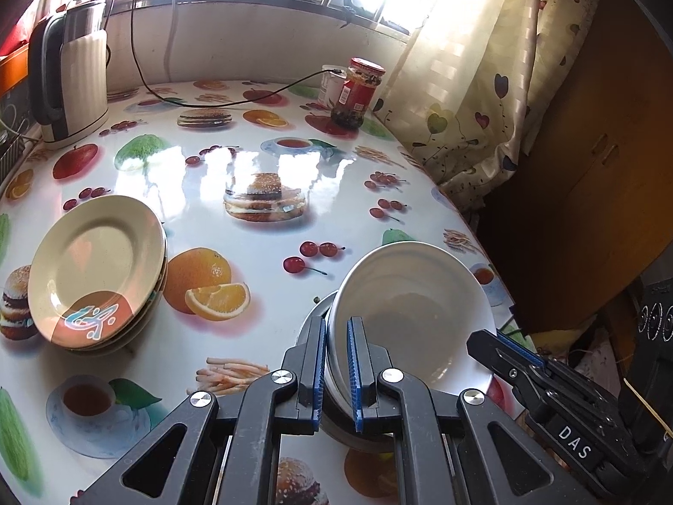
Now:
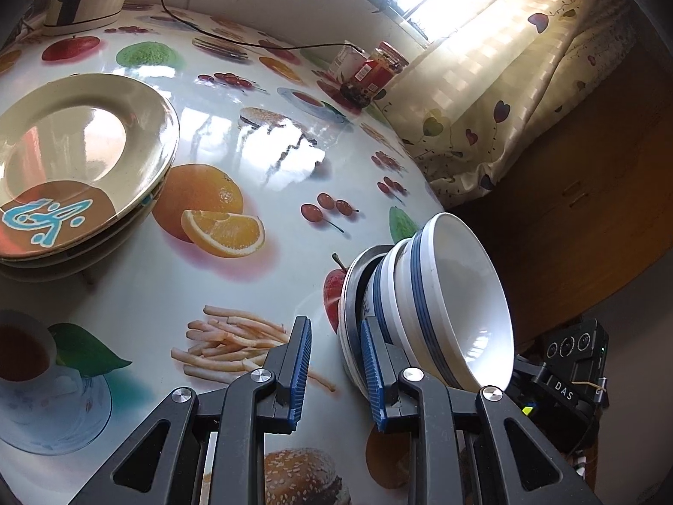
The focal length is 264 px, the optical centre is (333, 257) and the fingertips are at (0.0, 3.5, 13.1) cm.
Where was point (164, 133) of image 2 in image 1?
[155, 241]
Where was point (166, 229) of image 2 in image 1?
[175, 307]
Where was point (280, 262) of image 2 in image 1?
[264, 316]
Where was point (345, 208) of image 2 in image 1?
[329, 250]
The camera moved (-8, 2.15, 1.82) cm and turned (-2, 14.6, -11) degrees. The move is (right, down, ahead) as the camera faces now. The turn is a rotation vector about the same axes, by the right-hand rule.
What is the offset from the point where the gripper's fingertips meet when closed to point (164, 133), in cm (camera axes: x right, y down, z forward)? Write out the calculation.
Match in image 1: (155, 241)
Lens distortion: too large to triangulate
Estimated depth ≈ 11.4 cm
Right of the camera ≈ -9.5 cm
Down from the camera ≈ -7.0 cm
From the fingertips = (right, down, depth) − fingertips = (-9.5, -7.0, 11.4) − (0.0, 3.5, 13.1) = (-9.5, -10.5, -1.7) cm
Between the fingers? no
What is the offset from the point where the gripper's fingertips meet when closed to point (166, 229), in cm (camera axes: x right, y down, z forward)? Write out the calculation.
Match in image 1: (175, 307)
Lens distortion: too large to triangulate
Estimated depth ≈ 12.7 cm
Right of the camera ≈ -9.4 cm
Down from the camera ≈ -1.6 cm
From the fingertips = (right, down, depth) − fingertips = (-9.4, -1.6, 12.7) − (0.0, 3.5, 13.1) = (-9.4, -5.1, -0.4) cm
Between the fingers? no
